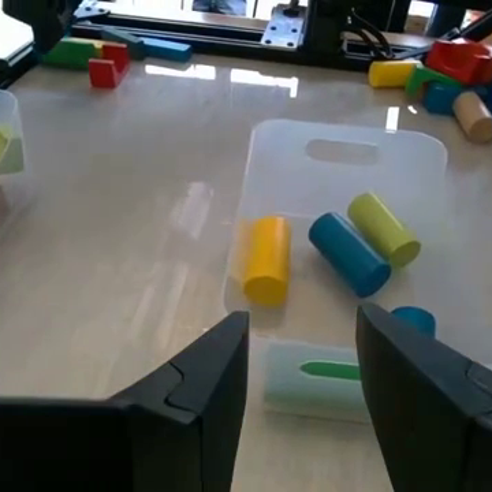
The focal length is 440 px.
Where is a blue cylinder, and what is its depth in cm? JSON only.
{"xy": [356, 260], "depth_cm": 29.6}
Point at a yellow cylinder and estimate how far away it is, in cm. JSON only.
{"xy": [267, 265], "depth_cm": 28.7}
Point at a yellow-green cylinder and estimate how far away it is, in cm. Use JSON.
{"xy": [388, 237], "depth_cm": 31.2}
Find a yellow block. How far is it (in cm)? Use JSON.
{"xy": [388, 73], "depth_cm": 54.8}
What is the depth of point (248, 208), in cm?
37.2
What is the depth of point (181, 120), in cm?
47.5
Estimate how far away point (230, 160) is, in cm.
42.7
